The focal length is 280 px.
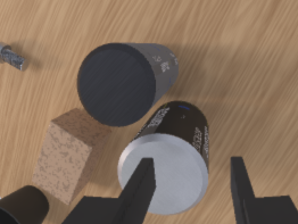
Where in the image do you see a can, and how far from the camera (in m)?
[172, 156], 0.184 m

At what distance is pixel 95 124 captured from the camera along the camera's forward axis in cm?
31.5

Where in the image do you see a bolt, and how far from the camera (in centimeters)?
(8,56), 31.3 centimeters

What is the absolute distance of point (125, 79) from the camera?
0.166 metres

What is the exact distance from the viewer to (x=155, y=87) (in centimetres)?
16.7

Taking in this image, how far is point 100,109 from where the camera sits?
17.4 centimetres

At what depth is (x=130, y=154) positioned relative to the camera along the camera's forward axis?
0.625 ft

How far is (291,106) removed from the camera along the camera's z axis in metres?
0.273

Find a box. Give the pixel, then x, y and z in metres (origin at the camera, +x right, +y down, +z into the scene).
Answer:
(70, 154), at (-0.082, 0.042, 0.275)

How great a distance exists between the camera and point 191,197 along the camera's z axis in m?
0.189

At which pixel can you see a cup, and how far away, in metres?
(24, 211), 0.316 metres

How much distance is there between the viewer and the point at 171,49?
28.8 centimetres
